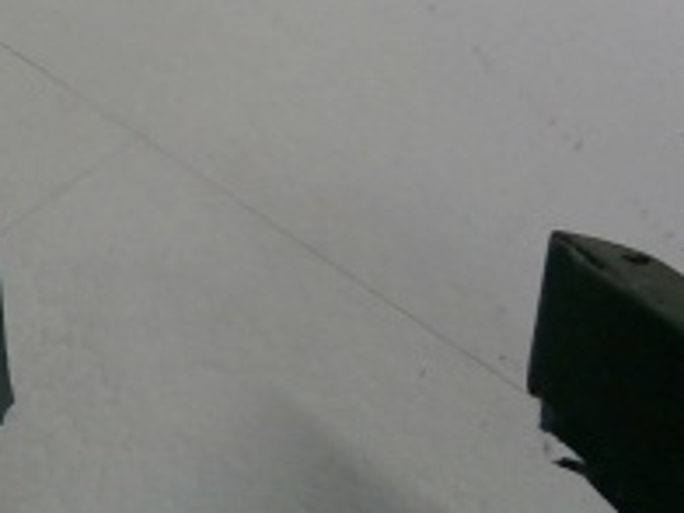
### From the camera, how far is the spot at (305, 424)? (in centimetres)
14.2 cm

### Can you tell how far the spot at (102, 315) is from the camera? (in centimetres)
14.9 cm

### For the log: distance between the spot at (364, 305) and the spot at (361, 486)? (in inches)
1.5 in

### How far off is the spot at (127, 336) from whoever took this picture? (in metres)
0.147 m

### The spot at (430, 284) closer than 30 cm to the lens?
Yes

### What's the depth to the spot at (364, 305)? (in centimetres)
16.1 cm

